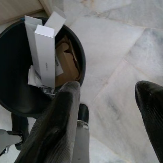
So how far away from us is the long white carton seen at (x=45, y=57) in this picture? -> 44.1 centimeters
What is the distance between the camera and the point at (x=107, y=40)? -> 66.8 centimeters
i need the depth for the point at (x=113, y=108) -> 63.5 centimeters
What distance is there between the point at (x=134, y=41) and the long white carton seen at (x=45, y=57)? -> 44.7 centimeters
Which is at a greater distance from the camera, the point at (x=85, y=116) or the point at (x=2, y=97)? -> the point at (x=85, y=116)
From the camera, how far is the point at (x=153, y=68)? -> 64.2 centimeters
Estimate the distance between the camera and the point at (x=152, y=87). -> 7.6 centimeters
